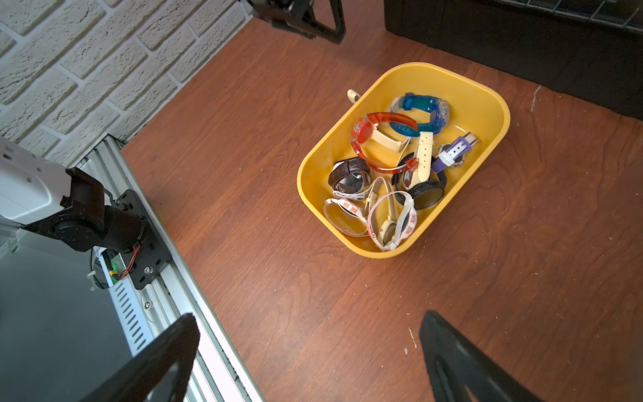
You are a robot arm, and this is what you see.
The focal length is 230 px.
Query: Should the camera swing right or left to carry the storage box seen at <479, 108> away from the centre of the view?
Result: left
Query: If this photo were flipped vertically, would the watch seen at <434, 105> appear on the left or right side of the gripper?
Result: right
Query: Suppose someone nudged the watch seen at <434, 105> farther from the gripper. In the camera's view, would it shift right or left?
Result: right
